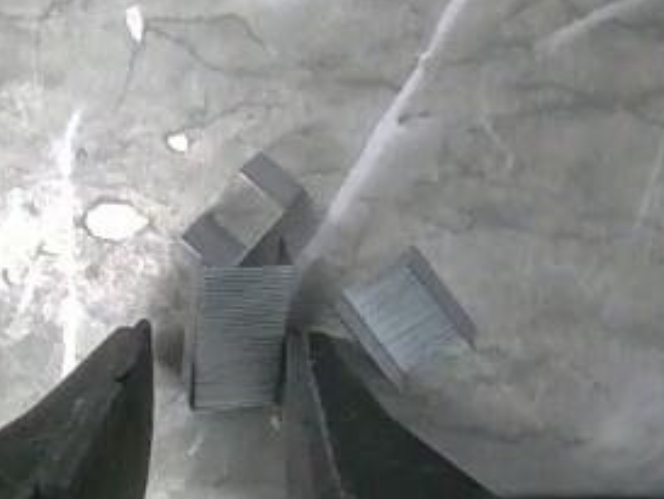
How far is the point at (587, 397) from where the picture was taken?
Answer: The depth is 15.2 centimetres.
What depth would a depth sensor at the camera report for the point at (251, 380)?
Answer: Depth: 15.4 centimetres.
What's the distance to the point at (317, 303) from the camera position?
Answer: The depth is 15.2 centimetres.
